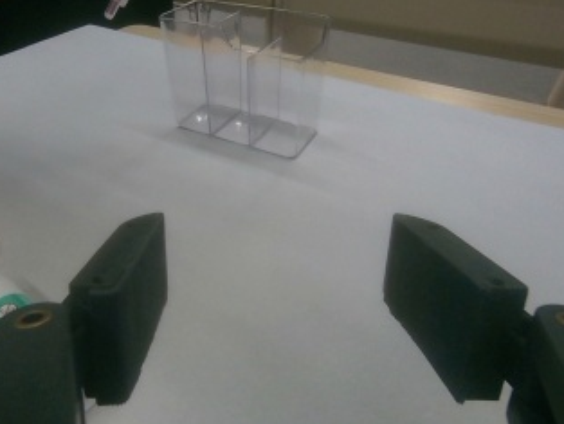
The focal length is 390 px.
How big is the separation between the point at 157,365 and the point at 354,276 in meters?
0.13

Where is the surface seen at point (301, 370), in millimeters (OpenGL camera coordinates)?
(10, -81, -201)

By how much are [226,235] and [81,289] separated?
0.21m

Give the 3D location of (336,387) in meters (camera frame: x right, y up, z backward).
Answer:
(0.026, -0.086, -0.196)

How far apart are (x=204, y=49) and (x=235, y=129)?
71 mm

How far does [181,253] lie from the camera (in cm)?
25.4

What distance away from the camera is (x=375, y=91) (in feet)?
1.47

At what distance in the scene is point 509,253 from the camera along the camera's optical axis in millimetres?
272

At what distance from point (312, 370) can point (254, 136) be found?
206mm

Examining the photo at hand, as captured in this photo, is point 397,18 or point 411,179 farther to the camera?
point 397,18

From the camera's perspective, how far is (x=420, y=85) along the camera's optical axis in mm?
516

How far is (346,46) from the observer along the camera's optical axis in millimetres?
2408

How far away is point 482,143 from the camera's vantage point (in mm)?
373

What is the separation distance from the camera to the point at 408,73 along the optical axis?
2.18 metres

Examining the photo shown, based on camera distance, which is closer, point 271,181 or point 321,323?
point 321,323

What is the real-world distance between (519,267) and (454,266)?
0.721ft

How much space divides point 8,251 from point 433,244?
0.27m

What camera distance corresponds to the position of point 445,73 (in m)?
2.19

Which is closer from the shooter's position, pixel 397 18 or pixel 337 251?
pixel 337 251

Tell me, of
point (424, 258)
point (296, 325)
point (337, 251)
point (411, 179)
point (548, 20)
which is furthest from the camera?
point (548, 20)

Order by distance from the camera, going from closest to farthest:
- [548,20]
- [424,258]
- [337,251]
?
[424,258]
[337,251]
[548,20]

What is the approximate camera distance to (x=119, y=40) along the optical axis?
1.801ft

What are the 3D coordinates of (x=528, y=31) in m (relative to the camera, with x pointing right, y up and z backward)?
(0.827, 0.609, -1.413)
